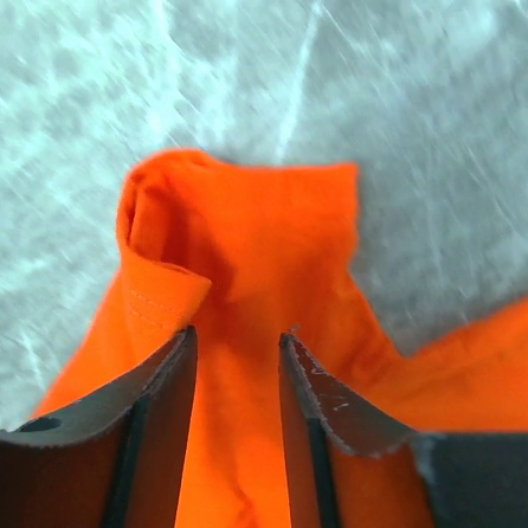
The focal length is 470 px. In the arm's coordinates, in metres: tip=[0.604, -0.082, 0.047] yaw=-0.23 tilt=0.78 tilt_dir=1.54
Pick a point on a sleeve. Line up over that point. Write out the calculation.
Sleeve: at (245, 225)
Where the gripper would land: (247, 331)
Offset right in the picture ~ 0.000 m
Offset up in the picture ~ 0.037 m
Picture right, in the arm's axes = (cos(yaw), sin(yaw)) = (cos(-0.23), sin(-0.23)) = (0.974, -0.228)
Picture up, in the arm's axes = (-sin(yaw), cos(yaw)) = (0.228, 0.974)
Move = offset right * picture right + offset up * picture up = 0.000 * (0.974, -0.228) + 0.037 * (0.228, 0.974) = (0.008, 0.036) m
New position = tip + move = (0.604, -0.082) + (0.008, 0.036) = (0.612, -0.046) m
Length of the move = sqrt(0.008**2 + 0.036**2) = 0.037 m
Already lined up (within 0.02 m)? 0.037 >= 0.02, so no
